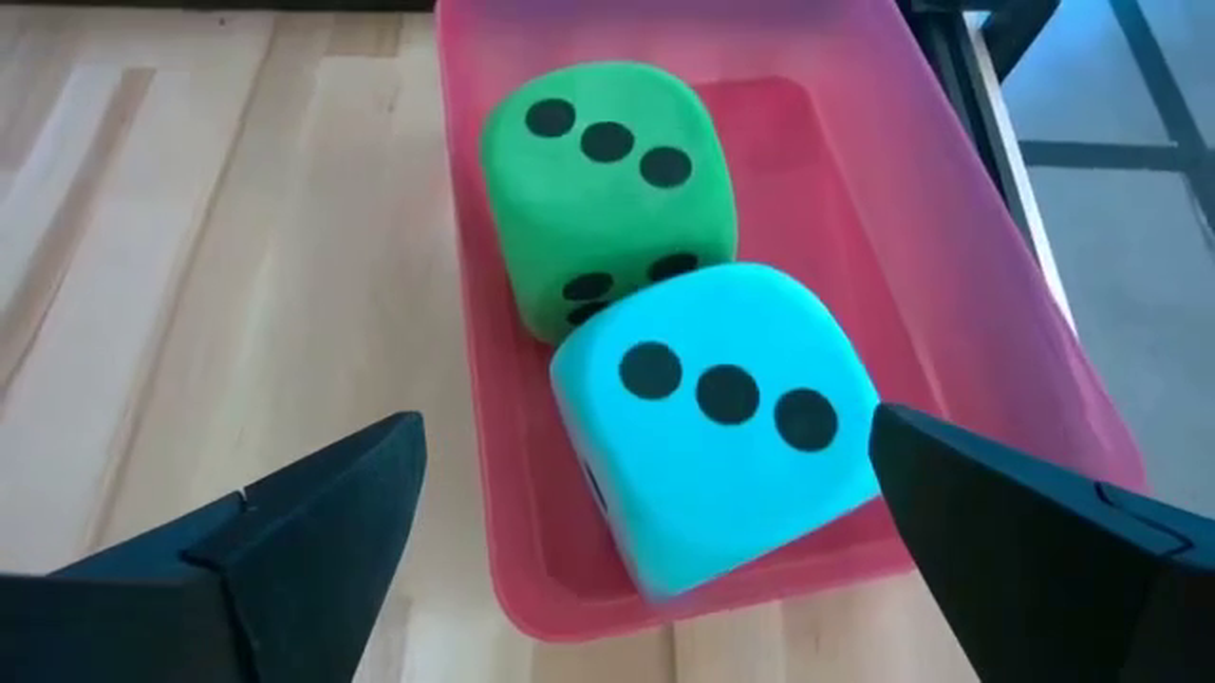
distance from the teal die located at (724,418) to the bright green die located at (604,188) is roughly 8.1 centimeters
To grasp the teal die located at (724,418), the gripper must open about 8.1 centimeters.
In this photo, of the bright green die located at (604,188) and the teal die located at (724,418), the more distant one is the bright green die.
